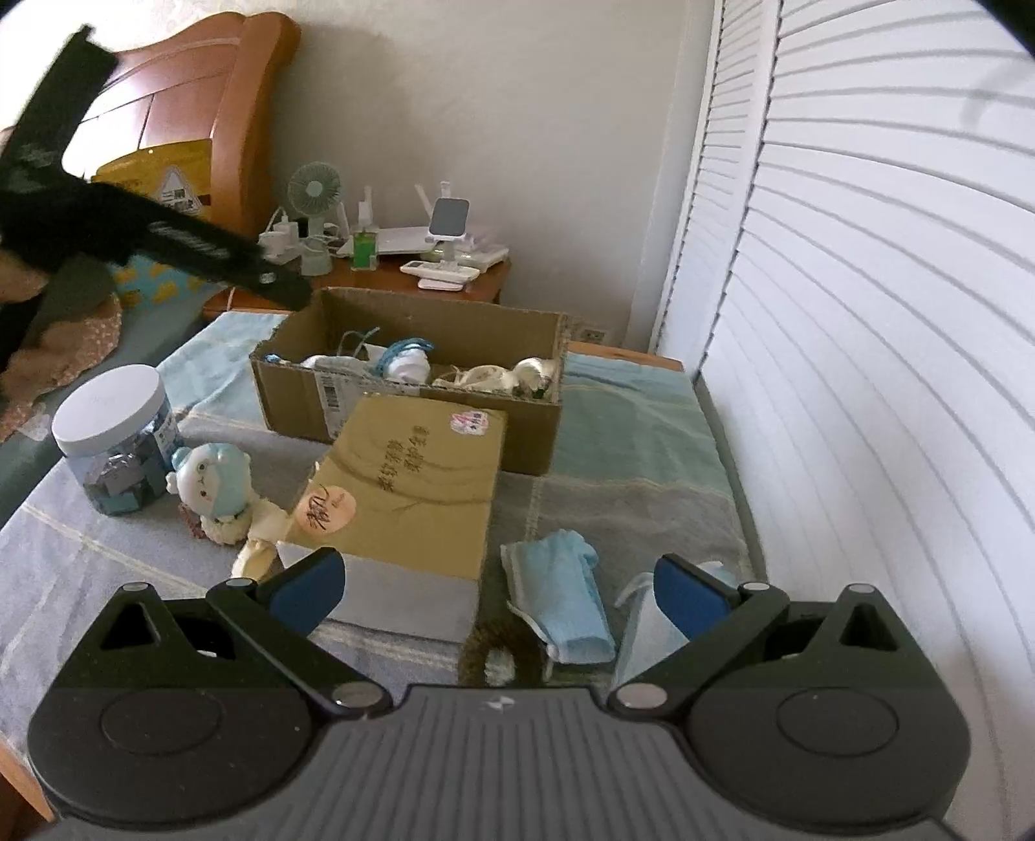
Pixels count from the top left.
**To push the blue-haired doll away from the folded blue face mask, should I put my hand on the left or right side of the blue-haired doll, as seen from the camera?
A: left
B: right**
B

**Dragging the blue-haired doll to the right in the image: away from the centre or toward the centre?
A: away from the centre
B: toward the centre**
B

